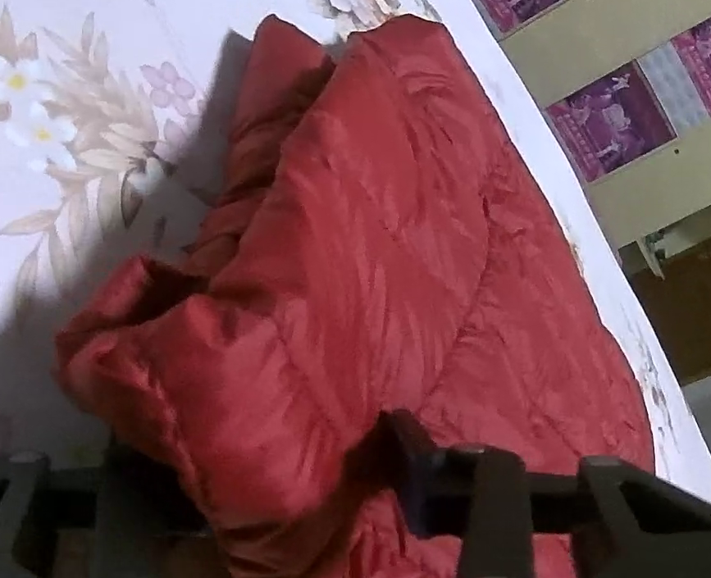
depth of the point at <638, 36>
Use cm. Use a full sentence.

Along the camera's viewing axis, the point at <638, 36> is 216.3 cm out.

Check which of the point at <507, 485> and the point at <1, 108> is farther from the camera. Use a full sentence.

As for the point at <507, 485> and the point at <1, 108>, the farther away is the point at <1, 108>.

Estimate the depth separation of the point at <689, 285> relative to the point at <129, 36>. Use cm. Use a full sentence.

The front-to-back separation from the point at <129, 36> back to the point at <689, 285> is 280.2 cm.

